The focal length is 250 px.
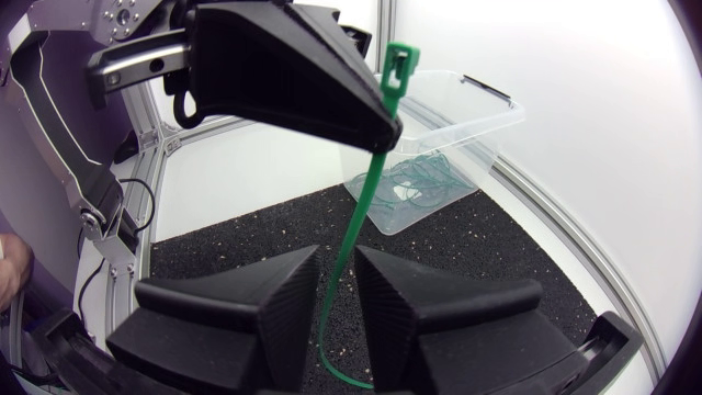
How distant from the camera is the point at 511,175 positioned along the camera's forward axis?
431 mm

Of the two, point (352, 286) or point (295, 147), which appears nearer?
point (352, 286)

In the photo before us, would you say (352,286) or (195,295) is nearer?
(195,295)

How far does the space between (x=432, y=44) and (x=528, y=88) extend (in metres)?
0.29

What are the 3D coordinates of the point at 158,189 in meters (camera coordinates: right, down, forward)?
(-0.386, 0.009, 0.427)

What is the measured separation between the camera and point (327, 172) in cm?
47.7

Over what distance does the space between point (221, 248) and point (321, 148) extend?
30.6 cm

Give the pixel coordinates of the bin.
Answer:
(483, 114)

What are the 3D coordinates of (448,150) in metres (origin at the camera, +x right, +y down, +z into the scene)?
(0.136, -0.043, 0.294)

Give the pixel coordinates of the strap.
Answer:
(349, 241)

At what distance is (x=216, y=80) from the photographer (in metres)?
0.08

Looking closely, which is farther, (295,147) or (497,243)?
(295,147)

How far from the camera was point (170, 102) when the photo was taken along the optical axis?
0.54 metres

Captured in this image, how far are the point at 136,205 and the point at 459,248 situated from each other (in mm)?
570

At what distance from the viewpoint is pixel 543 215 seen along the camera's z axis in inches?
14.64

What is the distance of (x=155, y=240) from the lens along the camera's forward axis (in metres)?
0.34

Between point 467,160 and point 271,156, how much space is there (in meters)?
0.39

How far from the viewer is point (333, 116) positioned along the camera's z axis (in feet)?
0.24

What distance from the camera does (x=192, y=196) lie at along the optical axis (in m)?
0.43
